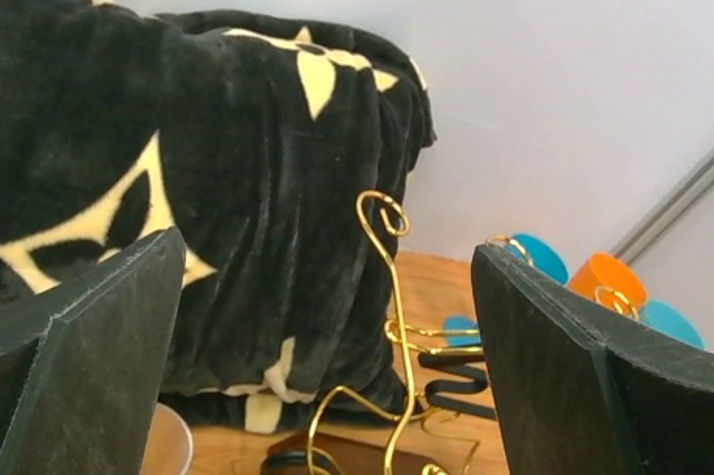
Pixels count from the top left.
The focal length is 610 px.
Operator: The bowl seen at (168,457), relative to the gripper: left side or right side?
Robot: left
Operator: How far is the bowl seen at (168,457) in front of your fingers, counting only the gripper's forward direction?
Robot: 1.5 centimetres
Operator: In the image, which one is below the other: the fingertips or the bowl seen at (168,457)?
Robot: the bowl seen at (168,457)
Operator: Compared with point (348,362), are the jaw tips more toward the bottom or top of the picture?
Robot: top
